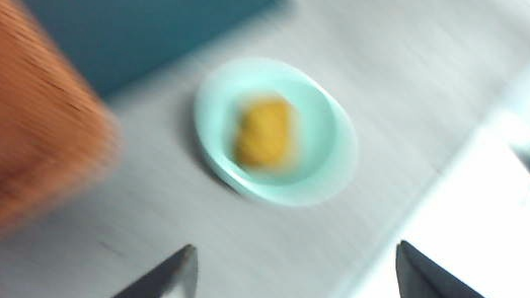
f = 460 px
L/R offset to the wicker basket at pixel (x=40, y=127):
Left by 0.18 metres.
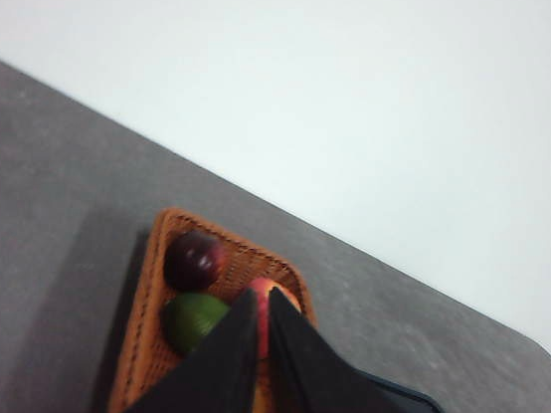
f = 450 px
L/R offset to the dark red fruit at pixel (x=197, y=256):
Left by 0.07 metres.
